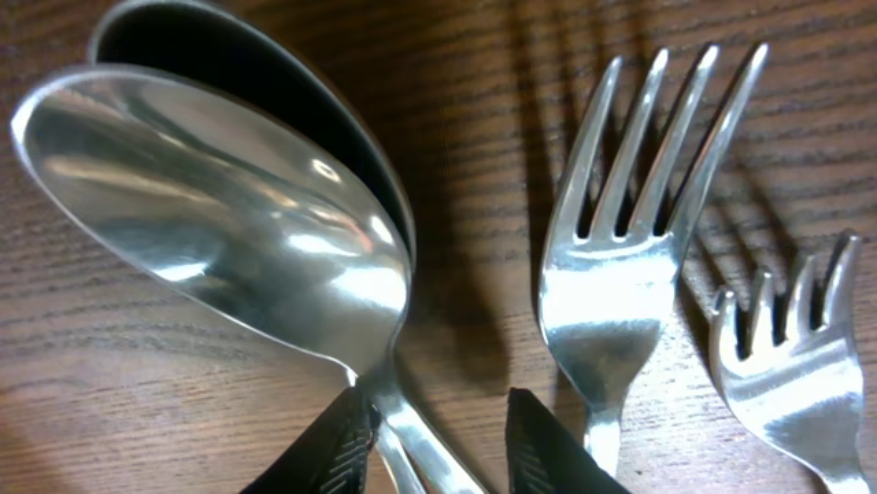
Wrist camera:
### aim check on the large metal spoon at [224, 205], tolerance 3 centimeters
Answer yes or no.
No

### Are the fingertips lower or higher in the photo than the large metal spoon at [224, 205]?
Lower

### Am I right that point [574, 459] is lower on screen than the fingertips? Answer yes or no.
Yes

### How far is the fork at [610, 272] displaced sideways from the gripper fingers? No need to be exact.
Right by 3 centimeters

